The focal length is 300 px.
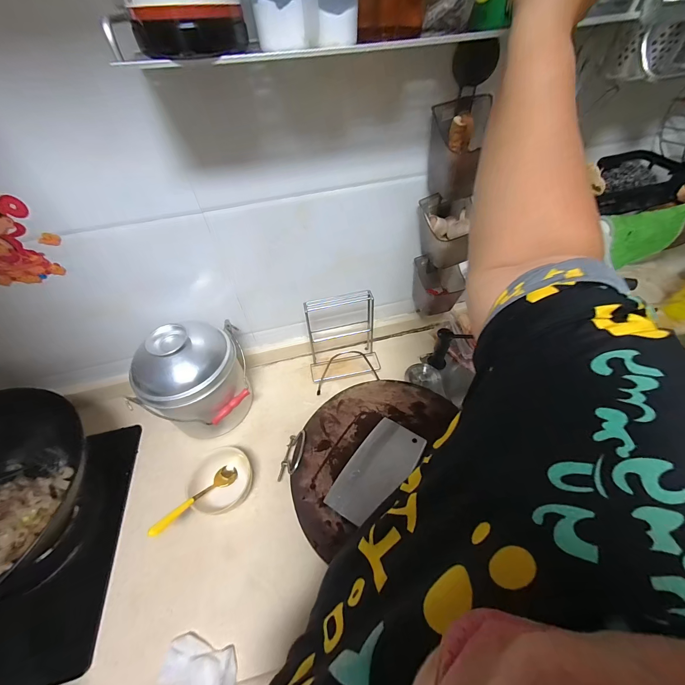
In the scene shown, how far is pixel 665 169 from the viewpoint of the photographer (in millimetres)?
611

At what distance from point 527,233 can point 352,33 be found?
0.966 ft

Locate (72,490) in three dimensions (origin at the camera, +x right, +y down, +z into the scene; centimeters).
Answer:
(-43.3, 23.7, 48.9)

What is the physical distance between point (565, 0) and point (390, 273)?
51.8 cm

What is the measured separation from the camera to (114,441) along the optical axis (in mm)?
659

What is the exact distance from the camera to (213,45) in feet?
1.034

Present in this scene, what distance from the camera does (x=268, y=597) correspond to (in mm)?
497

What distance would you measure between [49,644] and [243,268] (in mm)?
650

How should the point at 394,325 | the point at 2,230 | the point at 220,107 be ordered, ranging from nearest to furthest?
1. the point at 220,107
2. the point at 2,230
3. the point at 394,325

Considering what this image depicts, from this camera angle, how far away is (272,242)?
0.610 m

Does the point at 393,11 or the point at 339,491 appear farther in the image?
the point at 339,491

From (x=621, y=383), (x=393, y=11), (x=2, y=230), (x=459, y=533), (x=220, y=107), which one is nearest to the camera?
(x=621, y=383)

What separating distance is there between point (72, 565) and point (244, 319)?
520 mm

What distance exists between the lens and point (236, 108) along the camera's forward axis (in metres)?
0.438

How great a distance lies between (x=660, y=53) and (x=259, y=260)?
2.206ft

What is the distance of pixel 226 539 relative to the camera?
556mm

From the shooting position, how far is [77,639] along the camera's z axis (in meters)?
0.461

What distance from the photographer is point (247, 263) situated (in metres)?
0.628

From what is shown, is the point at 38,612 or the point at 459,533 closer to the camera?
the point at 459,533

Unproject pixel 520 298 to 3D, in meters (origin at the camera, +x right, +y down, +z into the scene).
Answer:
(0.135, -0.033, 0.231)

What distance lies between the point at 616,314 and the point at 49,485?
857 mm

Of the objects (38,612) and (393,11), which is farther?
(38,612)

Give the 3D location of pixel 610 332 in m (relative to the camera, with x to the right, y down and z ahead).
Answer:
(0.158, -0.006, 0.180)
